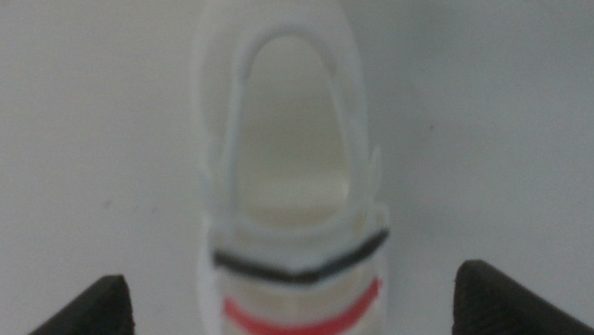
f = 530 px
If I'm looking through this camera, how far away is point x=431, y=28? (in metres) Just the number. 0.168
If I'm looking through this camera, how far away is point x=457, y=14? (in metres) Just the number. 0.167
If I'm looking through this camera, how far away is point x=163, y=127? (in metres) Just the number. 0.168
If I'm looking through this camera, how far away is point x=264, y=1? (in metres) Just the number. 0.162
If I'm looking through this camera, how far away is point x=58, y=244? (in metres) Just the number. 0.169
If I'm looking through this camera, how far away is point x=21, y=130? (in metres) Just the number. 0.162
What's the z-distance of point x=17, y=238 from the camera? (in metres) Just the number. 0.167
